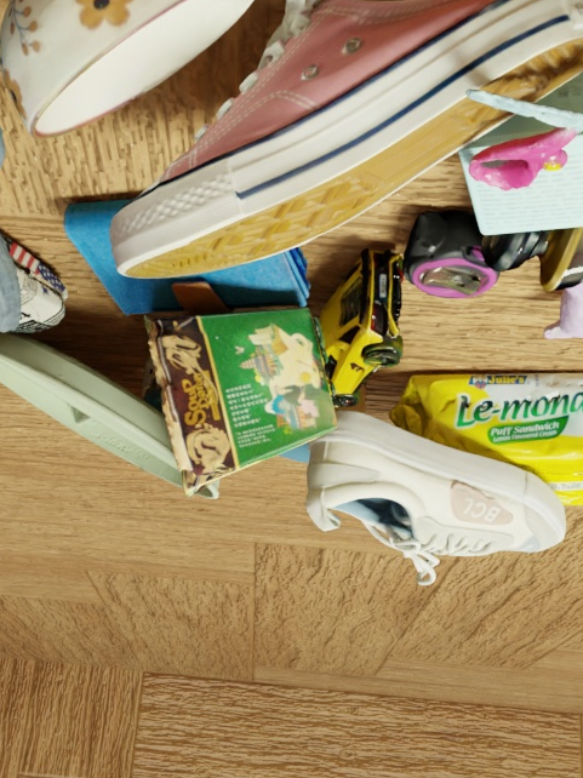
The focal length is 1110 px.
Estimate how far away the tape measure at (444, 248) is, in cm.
66.3
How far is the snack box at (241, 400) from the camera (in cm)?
72.3
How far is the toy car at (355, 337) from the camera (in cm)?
73.9
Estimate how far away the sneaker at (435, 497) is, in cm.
83.8
